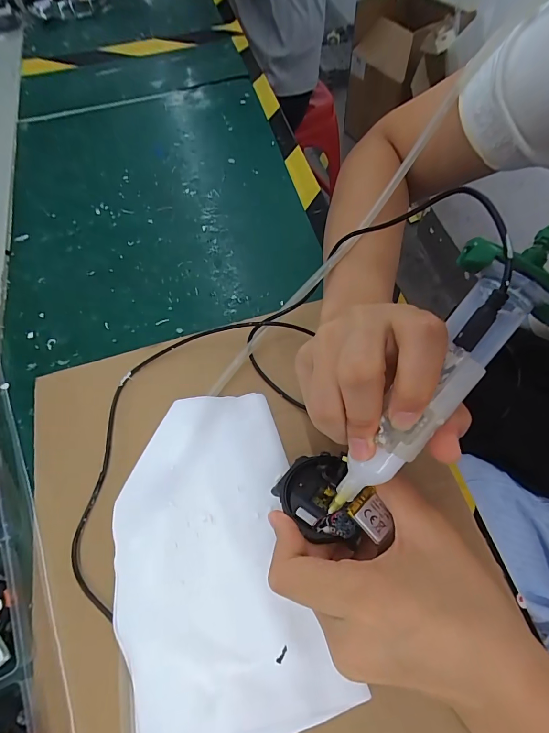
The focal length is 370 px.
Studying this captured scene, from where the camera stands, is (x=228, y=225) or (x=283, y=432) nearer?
(x=283, y=432)

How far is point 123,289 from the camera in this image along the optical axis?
1.077 feet

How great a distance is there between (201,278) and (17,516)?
215mm

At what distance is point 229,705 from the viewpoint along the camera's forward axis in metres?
0.176

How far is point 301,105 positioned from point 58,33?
1.771 feet

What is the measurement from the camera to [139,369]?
0.280 metres

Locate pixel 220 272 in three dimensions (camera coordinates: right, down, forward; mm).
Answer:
(-47, -80, 330)

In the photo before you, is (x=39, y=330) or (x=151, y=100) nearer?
(x=39, y=330)

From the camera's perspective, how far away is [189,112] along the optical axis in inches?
17.51

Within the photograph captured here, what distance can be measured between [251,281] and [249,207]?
90 millimetres

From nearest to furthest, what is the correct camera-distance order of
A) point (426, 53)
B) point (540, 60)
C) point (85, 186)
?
point (540, 60), point (85, 186), point (426, 53)

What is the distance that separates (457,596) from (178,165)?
43.6cm

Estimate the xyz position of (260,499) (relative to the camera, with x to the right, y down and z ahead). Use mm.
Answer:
(-8, 84, 227)

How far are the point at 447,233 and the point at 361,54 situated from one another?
80.2cm

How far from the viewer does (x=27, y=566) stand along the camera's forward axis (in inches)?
8.61

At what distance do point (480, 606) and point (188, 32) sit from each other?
2.316 feet

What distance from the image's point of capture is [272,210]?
357 mm

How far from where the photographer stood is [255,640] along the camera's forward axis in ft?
0.631

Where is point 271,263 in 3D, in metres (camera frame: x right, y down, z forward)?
(-0.002, -0.088, 0.328)

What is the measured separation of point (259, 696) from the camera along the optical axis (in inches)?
7.01

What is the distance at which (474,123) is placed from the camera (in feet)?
0.824

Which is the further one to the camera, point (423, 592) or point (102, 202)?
point (102, 202)

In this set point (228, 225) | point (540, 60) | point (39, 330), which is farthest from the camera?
point (228, 225)
